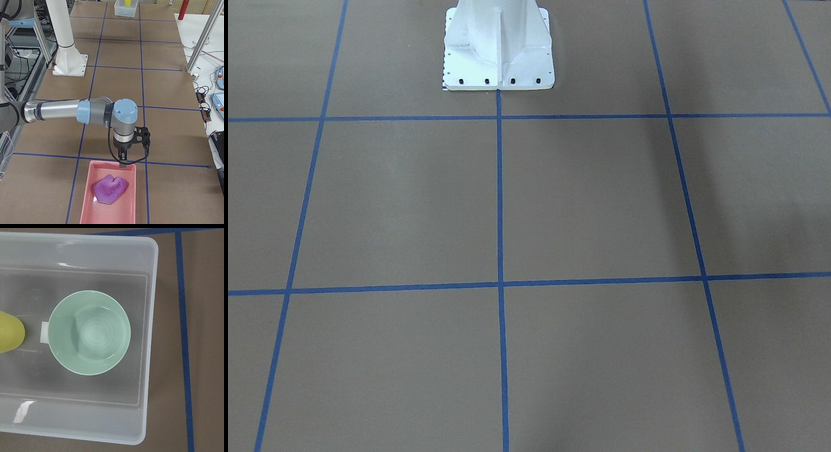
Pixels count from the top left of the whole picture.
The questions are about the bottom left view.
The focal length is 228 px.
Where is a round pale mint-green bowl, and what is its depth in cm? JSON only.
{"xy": [90, 333], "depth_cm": 36.8}
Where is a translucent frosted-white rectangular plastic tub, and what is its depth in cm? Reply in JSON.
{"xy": [139, 346], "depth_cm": 36.5}
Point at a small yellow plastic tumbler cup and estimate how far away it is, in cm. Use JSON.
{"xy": [0, 336], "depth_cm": 30.9}
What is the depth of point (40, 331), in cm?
37.4
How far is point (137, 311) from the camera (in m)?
0.36
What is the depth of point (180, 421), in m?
0.36
